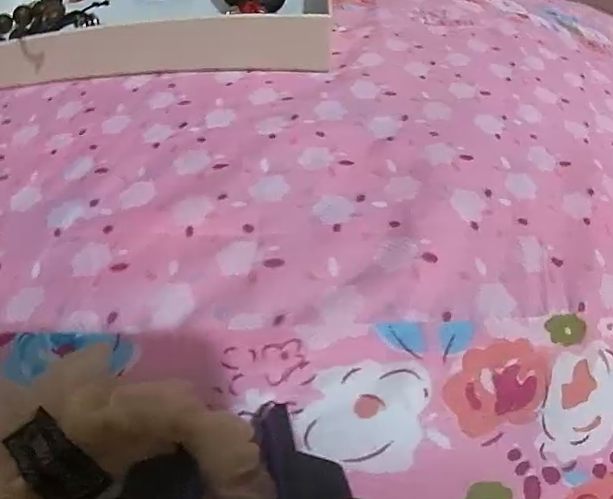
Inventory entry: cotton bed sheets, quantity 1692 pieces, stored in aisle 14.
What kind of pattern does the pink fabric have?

The pink fabric has a floral pattern with pale flower shapes and small dark red marks.

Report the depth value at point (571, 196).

Roughly 7.5 inches.

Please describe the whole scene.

A pink flowered cloth fills most of the view. A pale, shallow box holding some small dark and red items sits at the top left. At the bottom left there is a soft, ruffled tan item with black parts beside it.

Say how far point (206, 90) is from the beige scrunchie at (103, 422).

Roughly 7.6 inches.

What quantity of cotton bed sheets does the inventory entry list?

1692 pieces

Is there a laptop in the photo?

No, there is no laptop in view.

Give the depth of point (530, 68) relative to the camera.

Roughly 10.6 inches.

